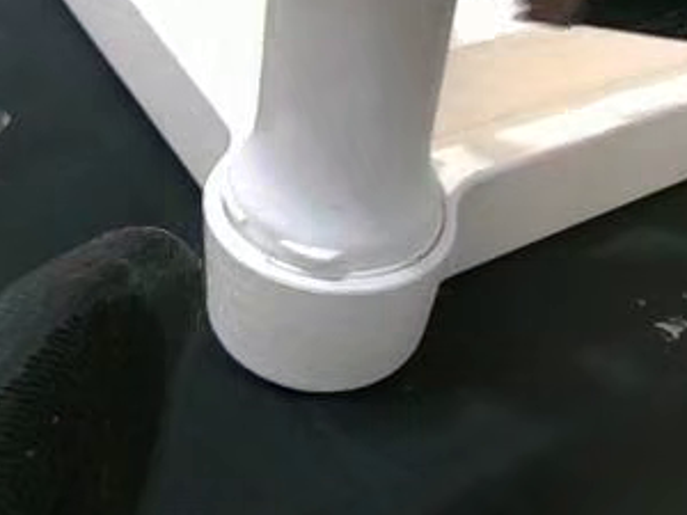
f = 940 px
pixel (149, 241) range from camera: 4 inches.
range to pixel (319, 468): 8 inches.
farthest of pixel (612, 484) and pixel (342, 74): Pixel (612, 484).
